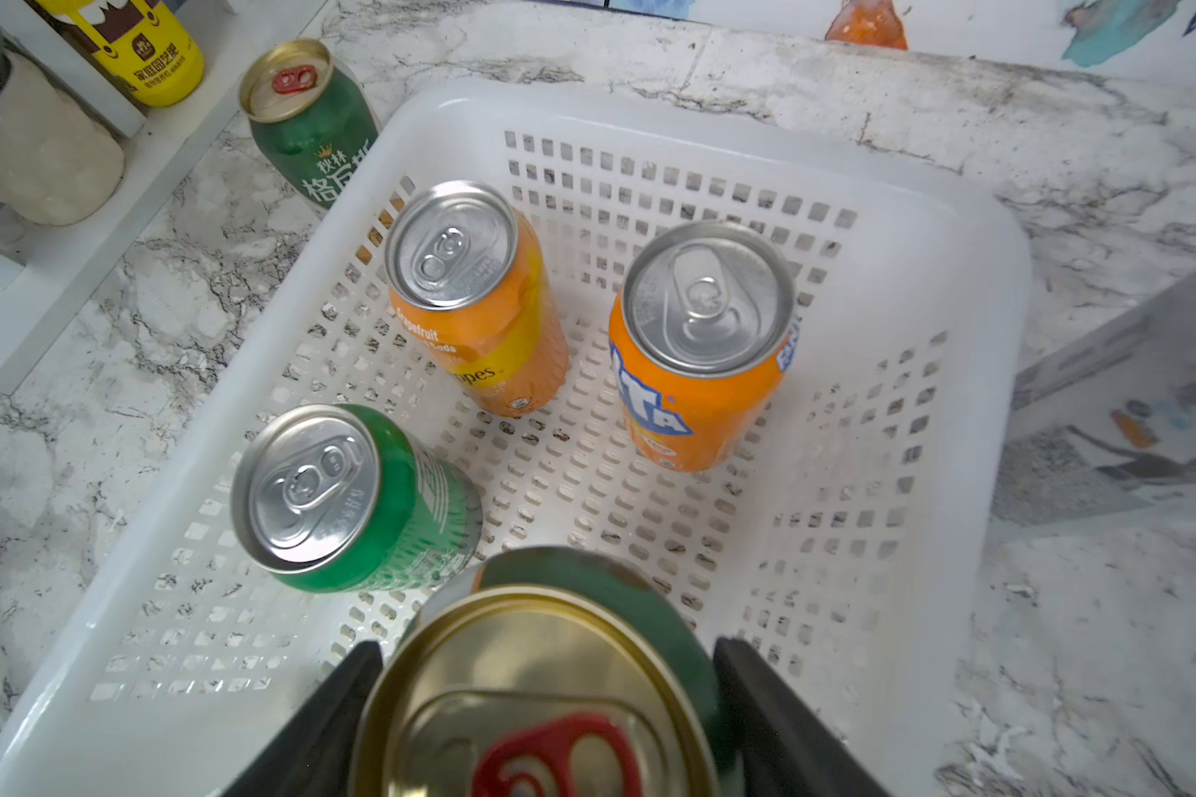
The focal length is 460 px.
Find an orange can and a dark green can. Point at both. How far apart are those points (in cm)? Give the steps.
Orange can: pixel (703, 324), depth ≈ 14.7 cm
Dark green can: pixel (304, 104), depth ≈ 22.9 cm
Offset across the image ≈ 20.5 cm
Depth offset = 22.9 − 14.7 = 8.2 cm
Straight-line distance = √(offset across the image² + depth offset²) = √(20.5² + 8.2²) = 22.1 cm
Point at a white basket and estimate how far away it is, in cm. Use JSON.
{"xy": [813, 548], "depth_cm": 18.9}
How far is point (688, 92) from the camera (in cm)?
33.3
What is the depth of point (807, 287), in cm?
21.4
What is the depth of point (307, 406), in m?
0.17
